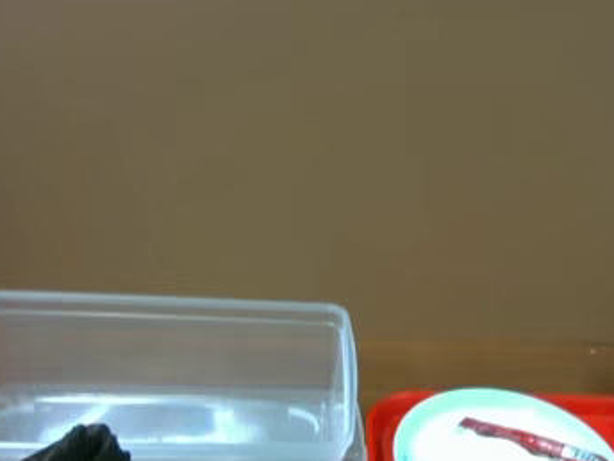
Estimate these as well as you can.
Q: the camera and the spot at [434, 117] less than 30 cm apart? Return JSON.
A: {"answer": false}
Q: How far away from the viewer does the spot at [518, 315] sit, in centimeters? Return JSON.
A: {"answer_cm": 63.5}
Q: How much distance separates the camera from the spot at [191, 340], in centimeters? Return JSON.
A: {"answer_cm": 52.0}
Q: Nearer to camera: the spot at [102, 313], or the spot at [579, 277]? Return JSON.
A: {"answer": "spot at [102, 313]"}
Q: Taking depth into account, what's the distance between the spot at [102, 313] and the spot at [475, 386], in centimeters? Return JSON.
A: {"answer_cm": 35.1}
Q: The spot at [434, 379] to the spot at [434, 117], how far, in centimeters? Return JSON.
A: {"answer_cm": 26.5}
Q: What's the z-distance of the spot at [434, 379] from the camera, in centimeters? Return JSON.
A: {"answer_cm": 57.4}
